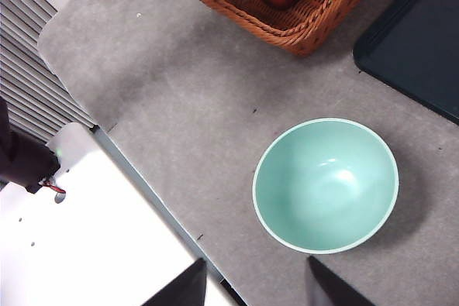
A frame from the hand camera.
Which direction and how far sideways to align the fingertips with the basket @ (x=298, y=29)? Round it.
I'd say 4 cm right.
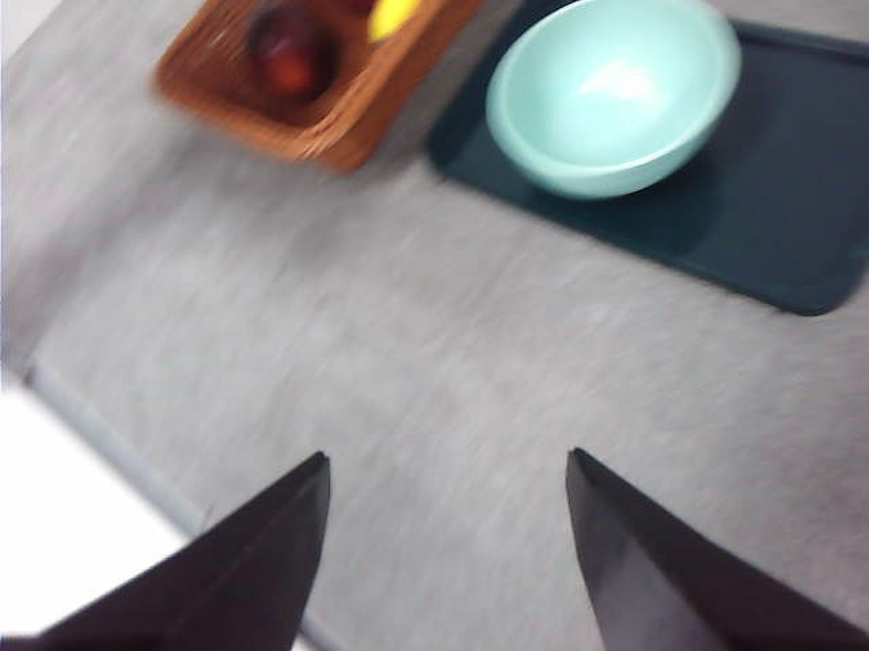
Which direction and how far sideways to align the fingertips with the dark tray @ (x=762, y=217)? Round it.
I'd say 17 cm right.
